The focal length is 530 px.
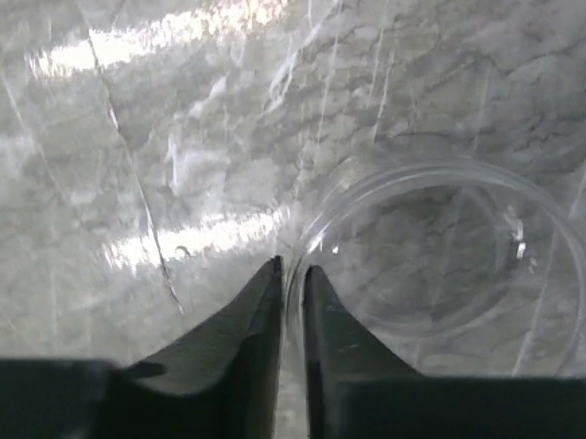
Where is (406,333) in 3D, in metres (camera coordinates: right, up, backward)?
(0.044, -0.045, -0.206)

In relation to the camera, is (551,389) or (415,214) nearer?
(551,389)

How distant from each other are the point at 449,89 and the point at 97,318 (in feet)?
0.545

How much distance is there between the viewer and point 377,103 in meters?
0.178

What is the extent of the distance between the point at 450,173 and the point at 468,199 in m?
0.012

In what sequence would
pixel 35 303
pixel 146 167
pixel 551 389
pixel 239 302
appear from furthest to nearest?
1. pixel 35 303
2. pixel 146 167
3. pixel 239 302
4. pixel 551 389

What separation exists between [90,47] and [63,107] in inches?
0.97

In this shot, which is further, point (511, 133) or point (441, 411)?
point (511, 133)

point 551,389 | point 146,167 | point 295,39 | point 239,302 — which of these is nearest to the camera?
point 551,389

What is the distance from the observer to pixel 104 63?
187mm

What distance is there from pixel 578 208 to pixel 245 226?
0.393ft

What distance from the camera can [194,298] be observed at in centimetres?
21.4

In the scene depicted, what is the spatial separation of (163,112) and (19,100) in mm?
55

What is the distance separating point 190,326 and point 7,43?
0.489ft

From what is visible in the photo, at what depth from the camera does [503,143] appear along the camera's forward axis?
177mm

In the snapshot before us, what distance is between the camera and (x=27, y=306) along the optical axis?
22.7 cm

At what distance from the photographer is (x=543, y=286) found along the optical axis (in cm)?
19.2

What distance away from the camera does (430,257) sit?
0.194 meters

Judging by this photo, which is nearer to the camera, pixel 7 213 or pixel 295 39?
pixel 295 39

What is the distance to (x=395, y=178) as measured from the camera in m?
0.186

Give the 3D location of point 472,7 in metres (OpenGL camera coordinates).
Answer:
(0.057, 0.068, -0.164)

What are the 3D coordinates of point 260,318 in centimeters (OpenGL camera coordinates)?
(-0.7, -2.2, -11.7)

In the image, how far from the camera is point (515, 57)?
0.548ft
